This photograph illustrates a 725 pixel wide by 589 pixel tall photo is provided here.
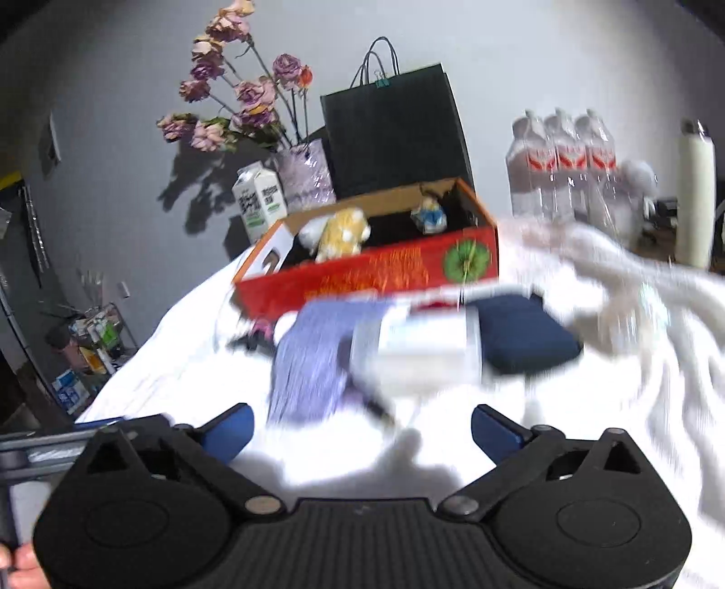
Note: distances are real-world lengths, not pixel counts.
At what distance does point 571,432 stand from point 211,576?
0.188 meters

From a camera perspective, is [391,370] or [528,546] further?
[391,370]

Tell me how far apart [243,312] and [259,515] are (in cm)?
44.4

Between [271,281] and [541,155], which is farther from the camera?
[541,155]

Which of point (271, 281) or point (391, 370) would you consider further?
point (271, 281)

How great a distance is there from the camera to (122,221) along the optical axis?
3.575 feet

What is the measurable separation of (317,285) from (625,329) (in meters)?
0.319

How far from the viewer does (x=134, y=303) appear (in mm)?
1363

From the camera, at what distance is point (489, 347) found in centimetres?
21.2

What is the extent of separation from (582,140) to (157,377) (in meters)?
0.795

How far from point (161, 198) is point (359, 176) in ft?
2.591

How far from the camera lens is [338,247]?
45.3 centimetres

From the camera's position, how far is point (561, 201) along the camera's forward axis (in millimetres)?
555

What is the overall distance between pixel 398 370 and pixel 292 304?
0.228 m

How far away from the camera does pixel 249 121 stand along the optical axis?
20.01 inches

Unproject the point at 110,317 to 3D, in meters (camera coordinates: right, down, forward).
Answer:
(-1.330, -0.048, 1.404)

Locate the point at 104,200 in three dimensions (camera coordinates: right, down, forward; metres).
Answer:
(-1.128, -0.548, 1.066)

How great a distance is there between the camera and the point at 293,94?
1.671ft

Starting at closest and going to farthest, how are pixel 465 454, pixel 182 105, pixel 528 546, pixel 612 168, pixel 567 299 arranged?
pixel 528 546 < pixel 465 454 < pixel 567 299 < pixel 612 168 < pixel 182 105

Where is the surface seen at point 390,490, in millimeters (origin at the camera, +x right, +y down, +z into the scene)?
(16, 96, 182)

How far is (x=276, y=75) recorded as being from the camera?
464 mm

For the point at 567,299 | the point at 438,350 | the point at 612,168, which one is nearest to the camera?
the point at 438,350

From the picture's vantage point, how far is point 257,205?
0.633 metres
